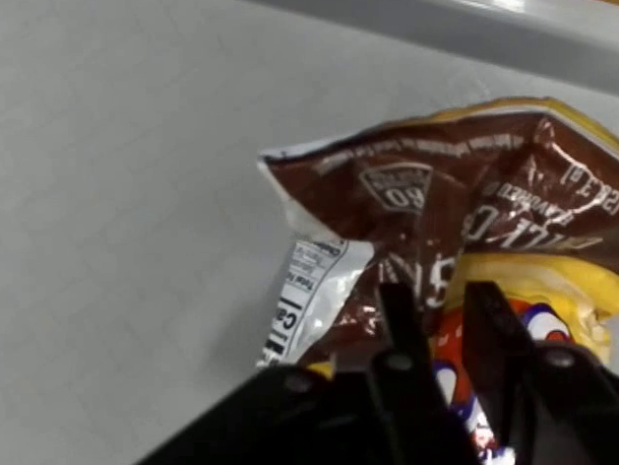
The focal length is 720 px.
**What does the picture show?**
A black gripper is over a crinkled, shiny brown and yellow snack bag on a light gray surface.

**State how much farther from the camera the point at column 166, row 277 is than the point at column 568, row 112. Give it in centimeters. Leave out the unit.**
5

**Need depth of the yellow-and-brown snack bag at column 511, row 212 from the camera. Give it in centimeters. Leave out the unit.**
17

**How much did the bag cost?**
Can't tell from the photo.

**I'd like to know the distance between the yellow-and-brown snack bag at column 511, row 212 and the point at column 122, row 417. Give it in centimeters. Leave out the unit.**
13

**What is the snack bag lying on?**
The snack bag is lying on a light gray surface.

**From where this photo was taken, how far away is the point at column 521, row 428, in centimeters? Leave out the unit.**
12

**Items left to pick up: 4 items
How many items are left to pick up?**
4 items

